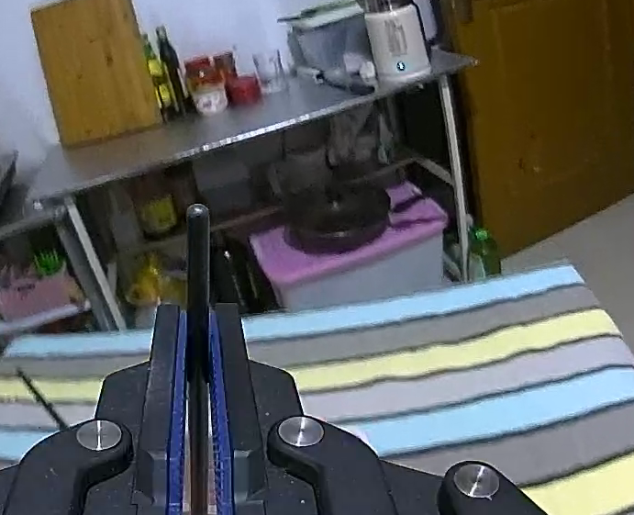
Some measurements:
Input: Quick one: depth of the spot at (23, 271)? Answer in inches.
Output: approx. 50.3 inches
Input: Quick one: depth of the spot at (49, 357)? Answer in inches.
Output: approx. 26.6 inches
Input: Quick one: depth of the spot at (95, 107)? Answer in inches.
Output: approx. 59.6 inches
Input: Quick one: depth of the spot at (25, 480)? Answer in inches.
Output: approx. 2.6 inches
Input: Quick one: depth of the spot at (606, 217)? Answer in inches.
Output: approx. 75.1 inches
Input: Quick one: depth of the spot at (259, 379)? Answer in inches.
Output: approx. 3.9 inches
